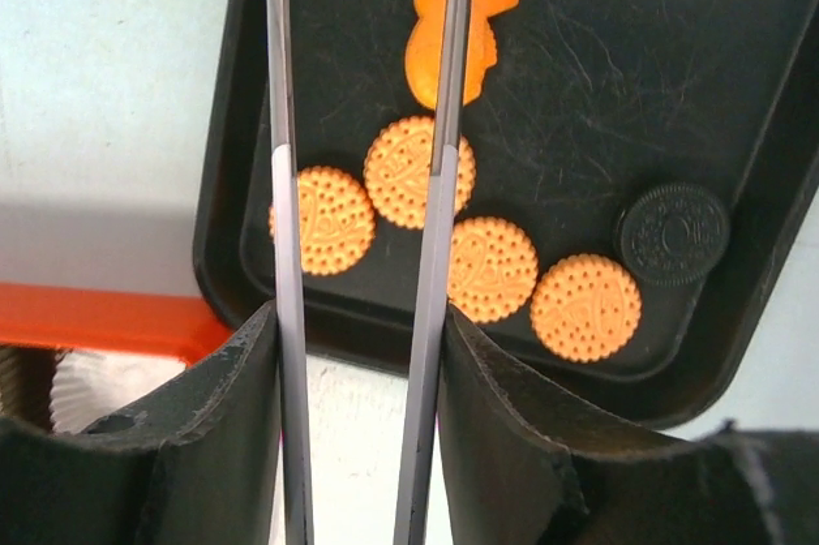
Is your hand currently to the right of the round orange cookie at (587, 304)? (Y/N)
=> N
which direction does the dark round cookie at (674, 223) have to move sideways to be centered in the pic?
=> left
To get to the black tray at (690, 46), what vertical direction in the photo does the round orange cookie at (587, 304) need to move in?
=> up
